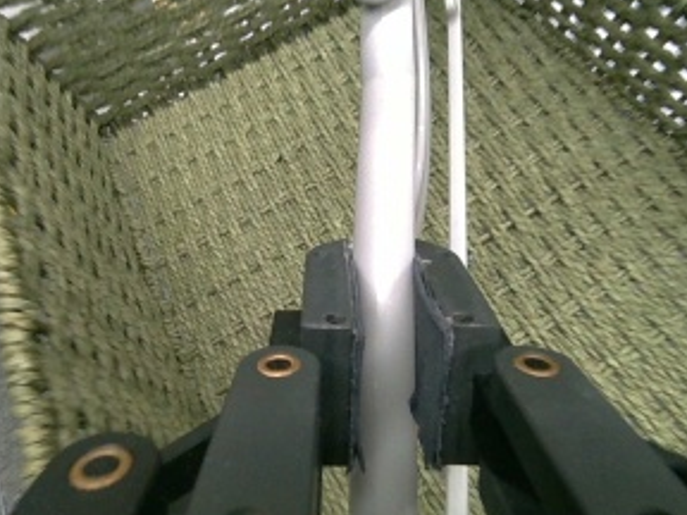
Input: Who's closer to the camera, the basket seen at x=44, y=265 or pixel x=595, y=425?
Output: pixel x=595, y=425
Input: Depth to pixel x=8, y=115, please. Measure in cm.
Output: 18.7 centimetres
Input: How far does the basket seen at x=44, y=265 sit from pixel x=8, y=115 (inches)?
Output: 2.9 inches
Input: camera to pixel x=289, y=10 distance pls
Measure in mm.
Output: 303 millimetres
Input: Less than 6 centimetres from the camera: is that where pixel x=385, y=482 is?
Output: no
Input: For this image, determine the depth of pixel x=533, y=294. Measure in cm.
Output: 22.9 centimetres
